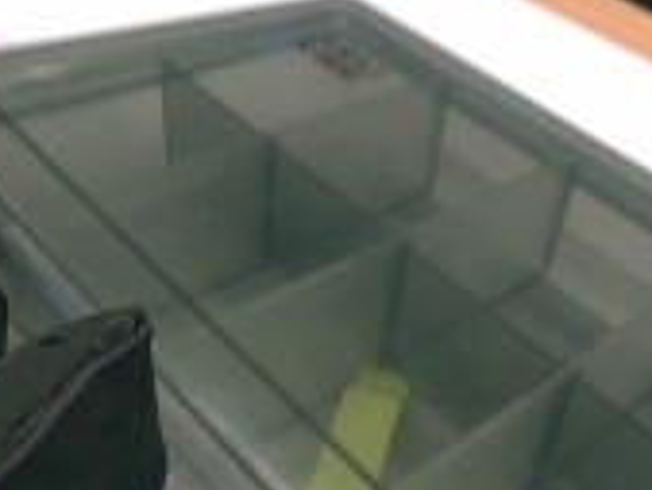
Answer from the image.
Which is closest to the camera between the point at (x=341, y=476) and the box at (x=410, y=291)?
Should be the point at (x=341, y=476).
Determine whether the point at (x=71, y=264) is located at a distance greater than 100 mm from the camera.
Yes.
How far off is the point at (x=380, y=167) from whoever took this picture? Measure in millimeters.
244 mm, roughly.
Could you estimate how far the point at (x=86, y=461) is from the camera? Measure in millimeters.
About 78 mm.
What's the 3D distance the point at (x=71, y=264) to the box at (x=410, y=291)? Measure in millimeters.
It's about 70 mm.
